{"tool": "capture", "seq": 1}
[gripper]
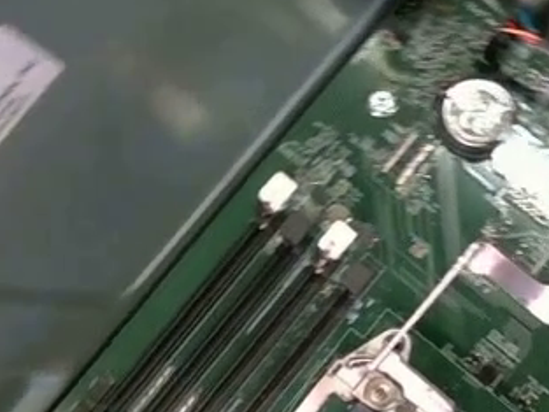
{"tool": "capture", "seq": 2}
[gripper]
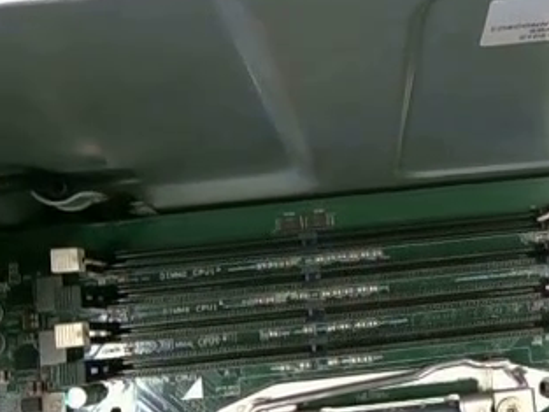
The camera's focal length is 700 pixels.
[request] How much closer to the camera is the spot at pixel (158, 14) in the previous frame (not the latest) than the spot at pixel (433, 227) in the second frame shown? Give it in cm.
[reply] 8.1 cm
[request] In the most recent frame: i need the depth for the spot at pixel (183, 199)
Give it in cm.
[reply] 21.2 cm
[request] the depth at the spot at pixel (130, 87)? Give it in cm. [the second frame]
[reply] 13.1 cm
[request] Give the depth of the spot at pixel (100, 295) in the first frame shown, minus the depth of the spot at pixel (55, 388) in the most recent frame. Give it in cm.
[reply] -2.8 cm
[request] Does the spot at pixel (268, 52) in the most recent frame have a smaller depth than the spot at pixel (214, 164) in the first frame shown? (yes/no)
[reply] yes
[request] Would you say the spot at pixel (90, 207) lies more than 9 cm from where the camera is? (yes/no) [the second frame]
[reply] yes
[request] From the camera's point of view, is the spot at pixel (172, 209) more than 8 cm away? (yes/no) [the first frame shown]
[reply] yes
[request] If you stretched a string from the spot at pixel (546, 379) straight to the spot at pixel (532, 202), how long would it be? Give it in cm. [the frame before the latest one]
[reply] 5.1 cm
